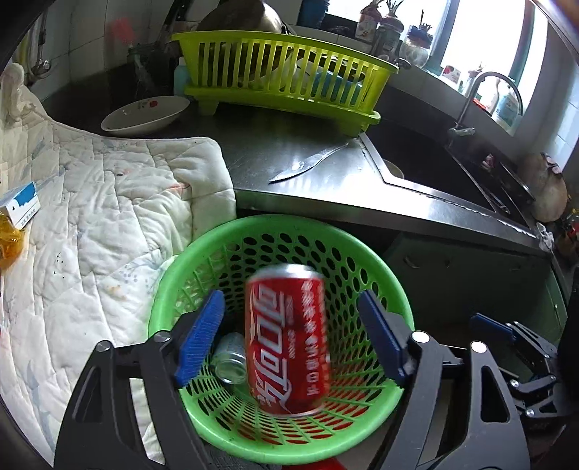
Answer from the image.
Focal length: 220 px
- excess range of the spot at pixel (350, 308) relative to the white quilted cloth located at (109, 217): 13.5 centimetres
- the yellow-green dish rack located at (282, 79) z-depth: 33.3 centimetres
- camera range to the spot at pixel (260, 311): 12.6 centimetres
- closer to camera (the spot at pixel (335, 246) vs the spot at pixel (413, 183)): The spot at pixel (335, 246)
- greater camera distance (the white bowl located at (145, 114), the sink located at (435, 170)): The sink
- nearest to cam (the knife located at (307, 162)|the spot at pixel (112, 248)): The spot at pixel (112, 248)
- the green basket located at (362, 260) camera range: 26.8 centimetres
